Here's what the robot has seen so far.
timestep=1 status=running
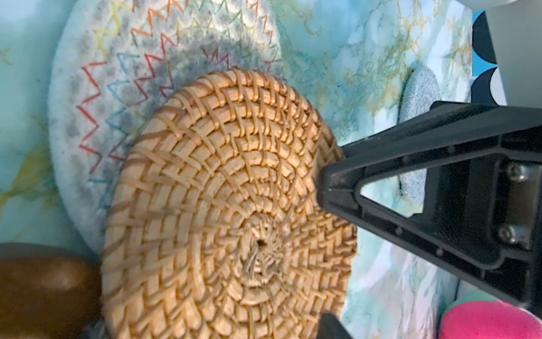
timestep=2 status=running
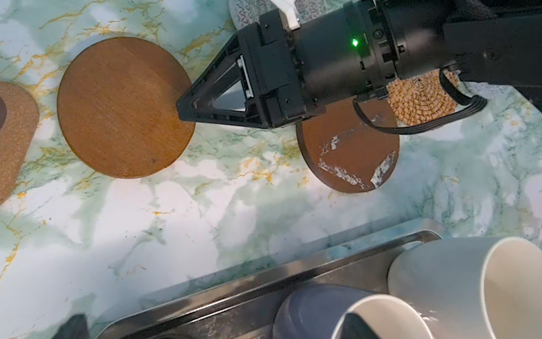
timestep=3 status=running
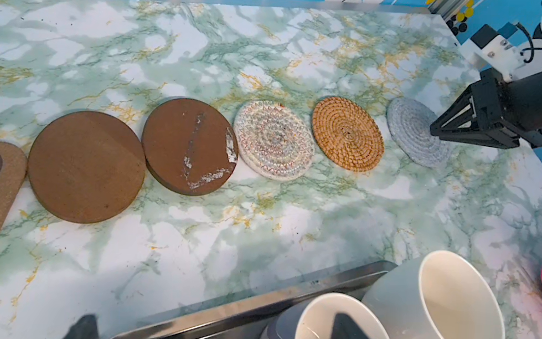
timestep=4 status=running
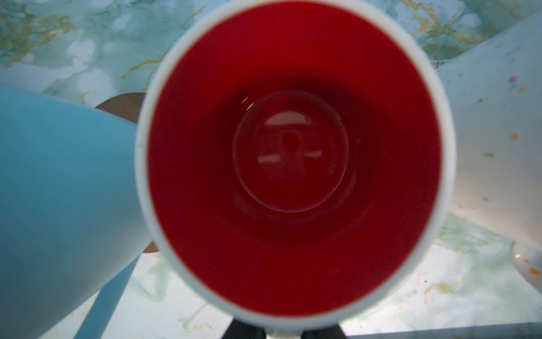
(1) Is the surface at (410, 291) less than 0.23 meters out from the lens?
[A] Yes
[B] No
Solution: [A] Yes
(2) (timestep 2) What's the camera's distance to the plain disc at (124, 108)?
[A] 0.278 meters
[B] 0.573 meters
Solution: [A] 0.278 meters
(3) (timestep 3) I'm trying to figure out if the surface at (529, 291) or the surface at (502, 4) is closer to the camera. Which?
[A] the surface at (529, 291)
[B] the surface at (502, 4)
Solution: [A] the surface at (529, 291)
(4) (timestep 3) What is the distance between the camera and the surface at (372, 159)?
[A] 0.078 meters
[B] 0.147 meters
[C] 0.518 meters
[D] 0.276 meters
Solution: [C] 0.518 meters
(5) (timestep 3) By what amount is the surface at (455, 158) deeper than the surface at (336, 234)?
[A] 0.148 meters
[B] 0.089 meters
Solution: [A] 0.148 meters
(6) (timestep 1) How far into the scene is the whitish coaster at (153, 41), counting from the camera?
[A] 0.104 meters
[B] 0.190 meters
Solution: [A] 0.104 meters
